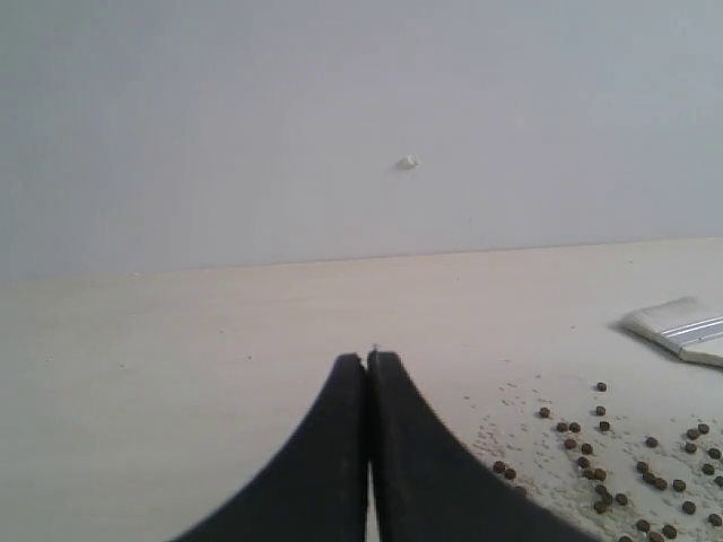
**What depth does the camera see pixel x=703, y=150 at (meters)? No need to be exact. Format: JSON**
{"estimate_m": 0.72}

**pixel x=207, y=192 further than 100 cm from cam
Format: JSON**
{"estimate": false}

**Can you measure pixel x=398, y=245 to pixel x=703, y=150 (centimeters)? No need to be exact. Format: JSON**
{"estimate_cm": 41}

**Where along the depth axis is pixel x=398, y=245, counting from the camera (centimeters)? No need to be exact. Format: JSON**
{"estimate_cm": 73}

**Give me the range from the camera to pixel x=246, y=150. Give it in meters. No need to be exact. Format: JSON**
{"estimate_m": 0.65}

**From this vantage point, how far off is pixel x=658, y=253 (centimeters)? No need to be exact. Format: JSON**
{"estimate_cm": 73}

